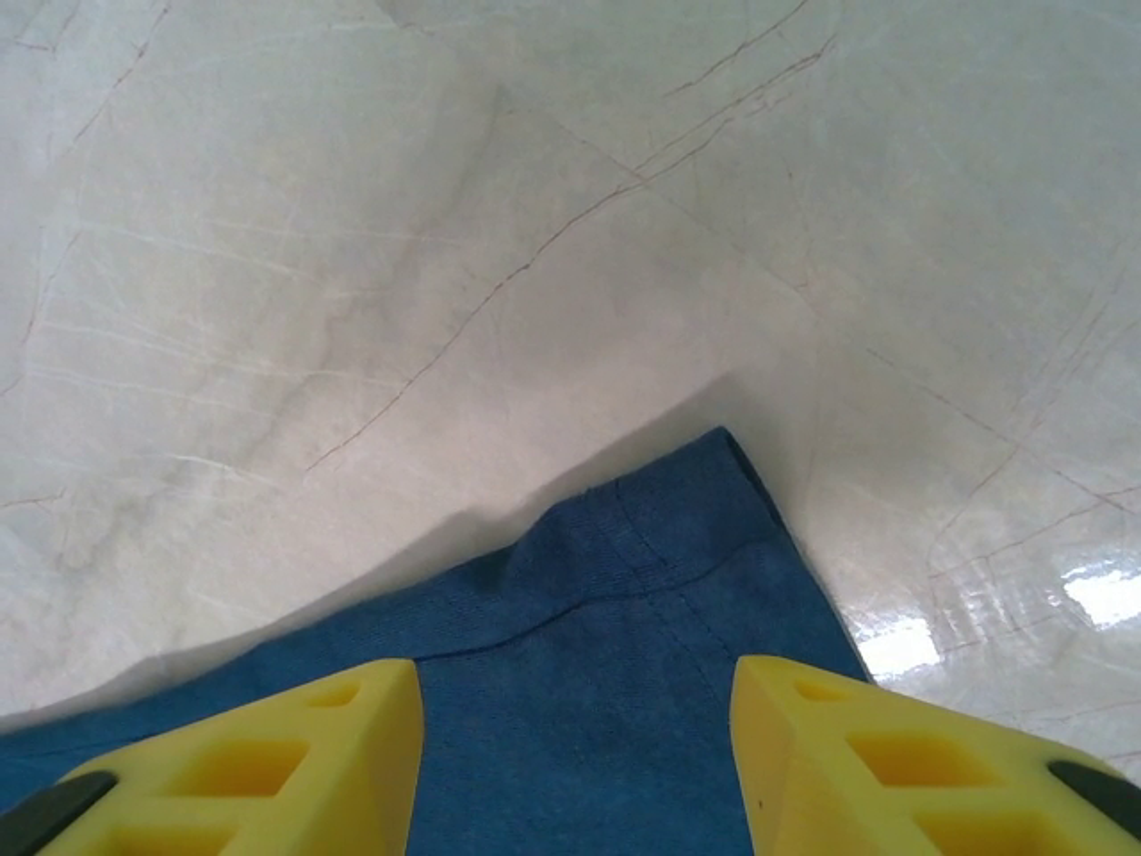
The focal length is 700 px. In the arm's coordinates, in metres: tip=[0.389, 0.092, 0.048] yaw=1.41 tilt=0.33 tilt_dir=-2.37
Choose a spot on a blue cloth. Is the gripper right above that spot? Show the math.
Blue cloth: at (576, 651)
Where the gripper would land: (624, 576)
Gap right in the picture ≈ -0.009 m
Gap up in the picture ≈ -0.018 m
Picture right, in the arm's axes = (cos(yaw), sin(yaw)) = (cos(1.41), sin(1.41)) = (0.160, 0.987)
Picture up, in the arm's axes = (-sin(yaw), cos(yaw)) = (-0.987, 0.160)
Move = gap right × picture right + gap up × picture up = -0.009 × (0.160, 0.987) + (-0.018) × (-0.987, 0.160) = (0.016, -0.012) m
Goal = tip + move = (0.389, 0.092) + (0.016, -0.012) = (0.405, 0.080) m
Distance to move = √(0.016² + (-0.012)²) = 0.02000 m
Lined up (within 0.02 m)? 0.02000 ≥ 0.02, so no
